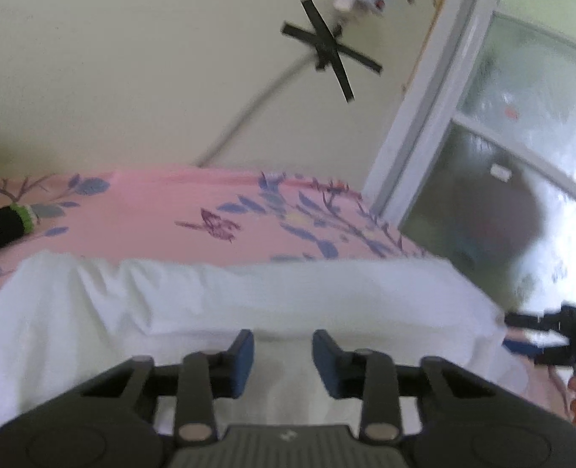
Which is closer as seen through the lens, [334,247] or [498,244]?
[334,247]

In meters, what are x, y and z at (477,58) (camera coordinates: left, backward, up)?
(-0.378, -0.479, 0.366)

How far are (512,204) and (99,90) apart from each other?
659 millimetres

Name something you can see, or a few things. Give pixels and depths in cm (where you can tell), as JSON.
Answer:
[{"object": "pink floral bed sheet", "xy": [145, 215], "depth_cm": 31.8}, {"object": "white garment", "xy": [213, 299]}]

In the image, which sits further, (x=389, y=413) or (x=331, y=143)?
(x=331, y=143)

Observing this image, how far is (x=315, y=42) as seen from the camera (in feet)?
1.350

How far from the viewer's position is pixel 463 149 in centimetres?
53.7

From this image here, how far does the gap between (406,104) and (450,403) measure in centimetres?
66.0

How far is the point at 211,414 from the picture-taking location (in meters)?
0.063

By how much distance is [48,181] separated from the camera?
0.952ft

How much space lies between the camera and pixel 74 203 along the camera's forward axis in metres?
0.291

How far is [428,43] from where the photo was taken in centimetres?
53.8

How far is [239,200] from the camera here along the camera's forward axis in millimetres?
429

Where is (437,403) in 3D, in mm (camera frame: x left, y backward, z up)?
(-38, -64, -41)

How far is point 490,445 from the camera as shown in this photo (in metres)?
0.043

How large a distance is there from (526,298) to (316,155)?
18.88 inches

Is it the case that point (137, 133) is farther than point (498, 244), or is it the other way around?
point (498, 244)

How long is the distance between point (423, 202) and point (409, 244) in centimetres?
14.9
